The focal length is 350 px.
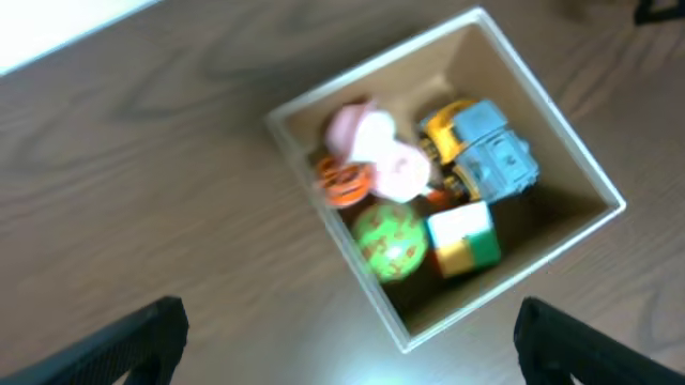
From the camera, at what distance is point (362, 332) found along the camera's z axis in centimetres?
32.2

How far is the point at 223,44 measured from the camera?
377 mm

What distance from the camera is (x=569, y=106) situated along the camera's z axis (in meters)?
0.371

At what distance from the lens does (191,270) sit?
0.331m

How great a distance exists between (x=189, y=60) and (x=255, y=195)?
0.550 feet

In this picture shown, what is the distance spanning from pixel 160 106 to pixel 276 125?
18.4 cm

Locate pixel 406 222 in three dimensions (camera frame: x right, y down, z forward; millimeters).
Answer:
(49, 23, 276)

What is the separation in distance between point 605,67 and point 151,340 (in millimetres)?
481

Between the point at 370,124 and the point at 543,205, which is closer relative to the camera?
the point at 370,124

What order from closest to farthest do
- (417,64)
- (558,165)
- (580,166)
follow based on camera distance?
(580,166), (558,165), (417,64)

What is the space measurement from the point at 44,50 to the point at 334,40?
0.304m

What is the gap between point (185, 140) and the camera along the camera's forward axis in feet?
1.167

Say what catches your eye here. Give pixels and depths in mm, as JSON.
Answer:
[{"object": "container", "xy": [514, 79], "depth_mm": 270}, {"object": "pink toy", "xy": [373, 156], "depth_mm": 291}]

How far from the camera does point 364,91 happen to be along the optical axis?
11.77 inches

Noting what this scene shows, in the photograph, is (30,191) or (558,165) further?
(30,191)

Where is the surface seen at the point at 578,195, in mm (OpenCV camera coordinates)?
(186, 1, 274)

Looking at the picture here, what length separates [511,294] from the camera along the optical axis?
33.1 centimetres

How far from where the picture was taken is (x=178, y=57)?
1.226ft
